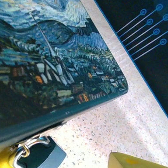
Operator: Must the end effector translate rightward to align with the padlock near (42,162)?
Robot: no
